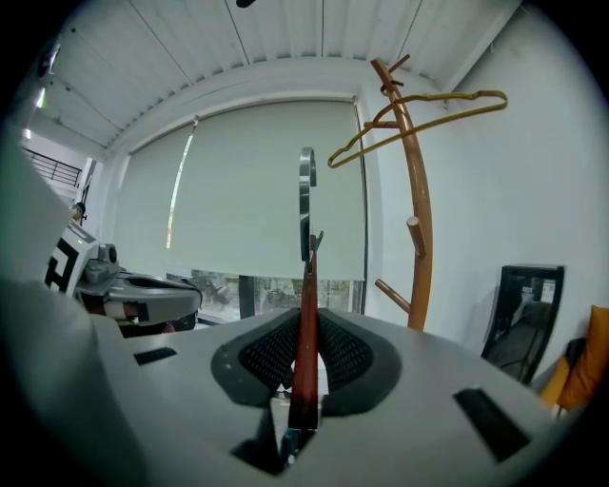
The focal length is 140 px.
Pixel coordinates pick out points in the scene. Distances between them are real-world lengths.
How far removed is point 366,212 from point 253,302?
3.856 feet

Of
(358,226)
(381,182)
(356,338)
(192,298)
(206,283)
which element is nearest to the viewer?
(356,338)

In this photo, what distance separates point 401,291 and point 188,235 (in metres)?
1.70

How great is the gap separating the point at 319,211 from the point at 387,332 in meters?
1.00

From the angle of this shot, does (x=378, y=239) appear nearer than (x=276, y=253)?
Yes

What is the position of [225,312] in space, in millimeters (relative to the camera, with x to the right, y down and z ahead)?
(-854, 737, 1255)

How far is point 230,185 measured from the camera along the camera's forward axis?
1.08 m

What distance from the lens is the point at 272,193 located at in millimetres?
1053

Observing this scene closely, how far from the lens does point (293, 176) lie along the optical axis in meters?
1.05

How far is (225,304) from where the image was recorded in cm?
127.3

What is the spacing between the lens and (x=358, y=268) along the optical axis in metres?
0.99

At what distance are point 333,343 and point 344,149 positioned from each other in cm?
40.2

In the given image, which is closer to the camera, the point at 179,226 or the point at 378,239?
the point at 378,239

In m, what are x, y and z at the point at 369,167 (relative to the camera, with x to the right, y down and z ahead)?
(0.453, -0.540, 0.955)

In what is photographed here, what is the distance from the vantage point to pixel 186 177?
1115 millimetres

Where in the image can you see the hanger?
(304, 334)

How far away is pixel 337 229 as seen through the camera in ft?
3.33

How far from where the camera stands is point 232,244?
1.05 m
